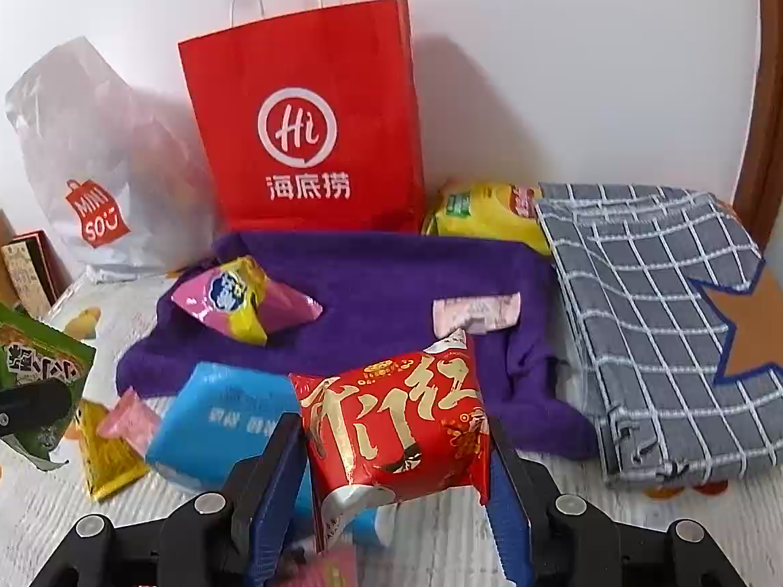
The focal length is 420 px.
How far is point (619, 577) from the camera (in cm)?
5.2
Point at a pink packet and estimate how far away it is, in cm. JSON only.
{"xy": [131, 420], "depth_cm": 25.7}
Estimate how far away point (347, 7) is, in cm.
27.9
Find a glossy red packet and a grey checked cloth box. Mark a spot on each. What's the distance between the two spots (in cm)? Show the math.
Glossy red packet: pixel (395, 430), depth ≈ 9.9 cm
Grey checked cloth box: pixel (662, 277), depth ≈ 34.6 cm
Difference across the image ≈ 27.4 cm
Depth difference = 34.6 - 9.9 = 24.7 cm
Total distance = sqrt(difference across the image^2 + depth difference^2) = sqrt(27.4^2 + 24.7^2) = 36.9 cm
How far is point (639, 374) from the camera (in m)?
0.26
